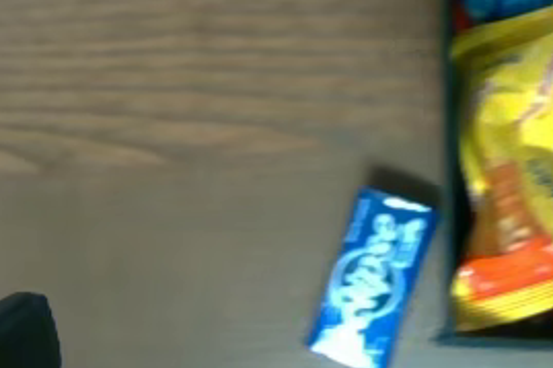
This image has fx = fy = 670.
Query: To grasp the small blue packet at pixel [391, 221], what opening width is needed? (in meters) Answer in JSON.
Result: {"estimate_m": 0.036}
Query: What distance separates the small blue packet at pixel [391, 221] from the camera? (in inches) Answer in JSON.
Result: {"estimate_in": 11.9}
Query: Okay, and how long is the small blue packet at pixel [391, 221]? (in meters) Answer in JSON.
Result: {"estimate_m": 0.077}
